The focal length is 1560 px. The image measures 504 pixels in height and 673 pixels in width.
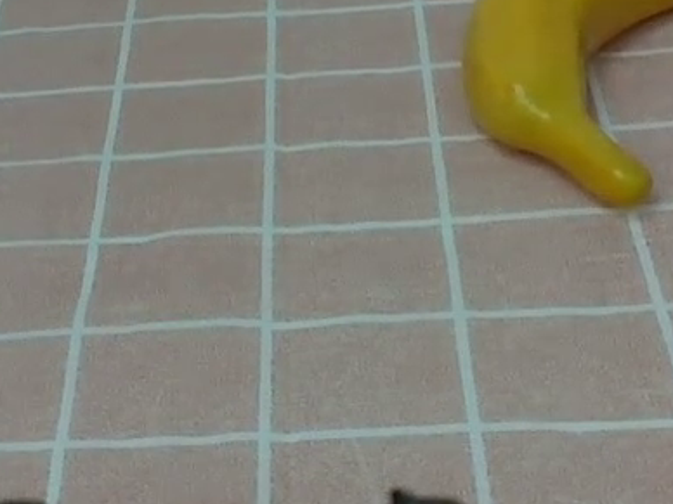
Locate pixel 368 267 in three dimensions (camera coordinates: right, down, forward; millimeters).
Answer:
(7, 4, 361)

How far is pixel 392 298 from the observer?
1.153ft

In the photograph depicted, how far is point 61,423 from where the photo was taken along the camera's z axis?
32.2 centimetres

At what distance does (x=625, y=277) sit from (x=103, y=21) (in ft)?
0.605

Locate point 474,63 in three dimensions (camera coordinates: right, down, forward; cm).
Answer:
(3.4, -4.8, 39.7)

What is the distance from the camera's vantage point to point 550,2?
0.409 m

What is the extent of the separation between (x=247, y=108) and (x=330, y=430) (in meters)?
0.127

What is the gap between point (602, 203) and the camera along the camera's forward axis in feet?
1.238

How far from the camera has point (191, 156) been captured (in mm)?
401

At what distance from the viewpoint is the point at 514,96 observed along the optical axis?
0.383 meters

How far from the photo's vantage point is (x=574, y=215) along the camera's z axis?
1.228 feet

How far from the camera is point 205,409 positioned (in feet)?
1.062

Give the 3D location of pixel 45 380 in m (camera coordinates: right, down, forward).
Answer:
(-0.062, 0.028, 0.332)

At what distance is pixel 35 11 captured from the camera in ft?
1.532

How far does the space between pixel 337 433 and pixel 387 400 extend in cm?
1.4
